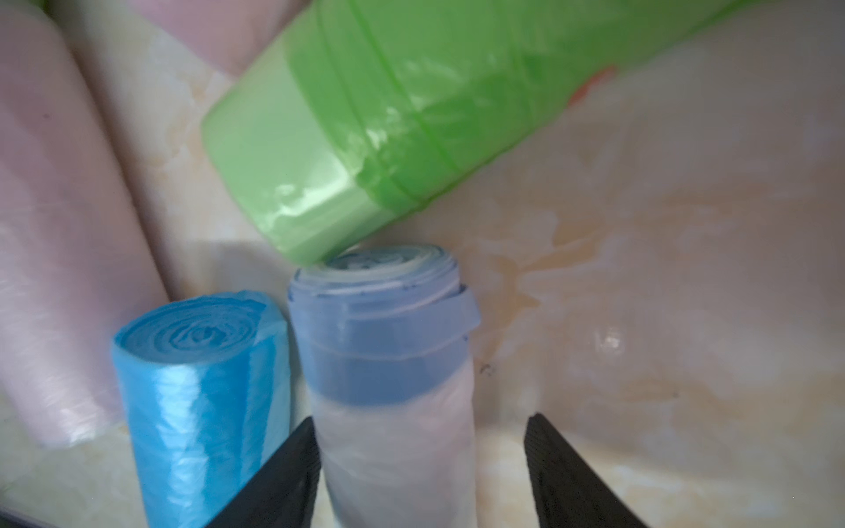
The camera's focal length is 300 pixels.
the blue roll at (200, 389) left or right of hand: left
